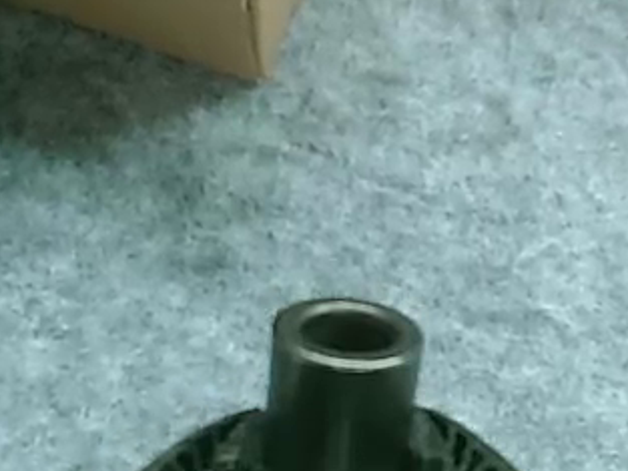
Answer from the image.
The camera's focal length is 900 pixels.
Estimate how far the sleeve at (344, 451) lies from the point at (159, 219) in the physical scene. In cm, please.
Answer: Approx. 8.7 centimeters.
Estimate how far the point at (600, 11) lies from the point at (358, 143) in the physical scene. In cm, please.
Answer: Approx. 6.1 centimeters.
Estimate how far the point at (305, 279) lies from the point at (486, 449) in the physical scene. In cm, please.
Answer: Approx. 7.2 centimeters.
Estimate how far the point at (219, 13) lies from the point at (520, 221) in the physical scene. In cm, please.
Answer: Approx. 7.1 centimeters.
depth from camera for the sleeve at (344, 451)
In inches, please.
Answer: Approx. 4.2 inches.
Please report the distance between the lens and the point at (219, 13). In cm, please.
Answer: Approx. 16.6 centimeters.
